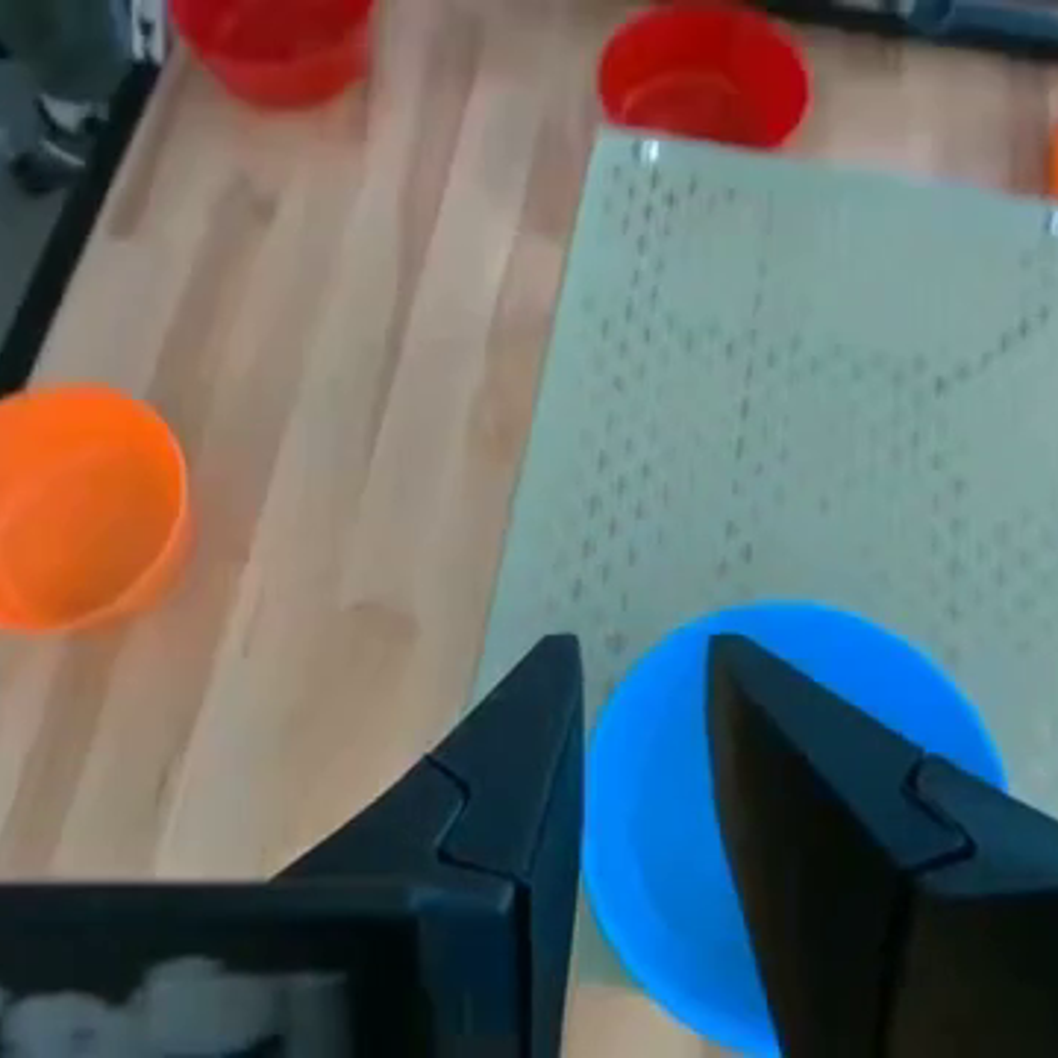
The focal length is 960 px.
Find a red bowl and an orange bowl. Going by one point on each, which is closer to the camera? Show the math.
Red bowl: at (700, 63), depth ≈ 58.1 cm
Orange bowl: at (54, 489), depth ≈ 47.1 cm
Comparison: 47.1 < 58.1
Closer to the camera: orange bowl
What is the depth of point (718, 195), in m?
0.388
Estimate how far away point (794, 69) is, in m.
0.551
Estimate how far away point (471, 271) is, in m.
0.530
